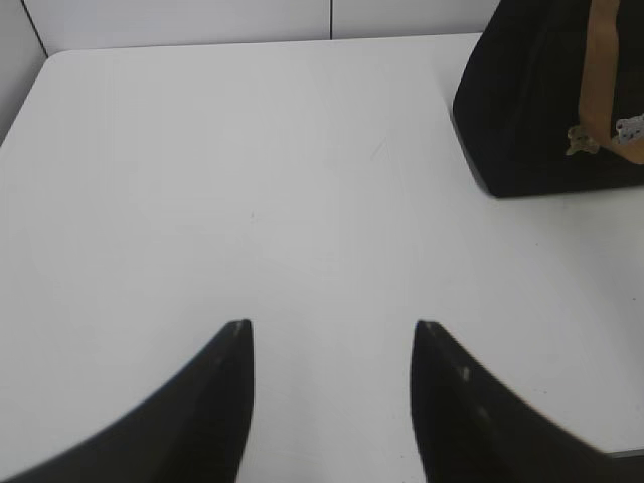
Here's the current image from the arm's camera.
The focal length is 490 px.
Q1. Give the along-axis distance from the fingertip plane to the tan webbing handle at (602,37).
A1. Roughly 27.7 cm

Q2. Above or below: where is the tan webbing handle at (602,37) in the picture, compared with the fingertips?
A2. Above

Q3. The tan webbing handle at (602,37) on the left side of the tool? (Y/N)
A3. N

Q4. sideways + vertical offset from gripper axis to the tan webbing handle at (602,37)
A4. Right: 19.2 cm and up: 7.5 cm

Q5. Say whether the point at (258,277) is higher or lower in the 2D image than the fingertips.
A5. Higher

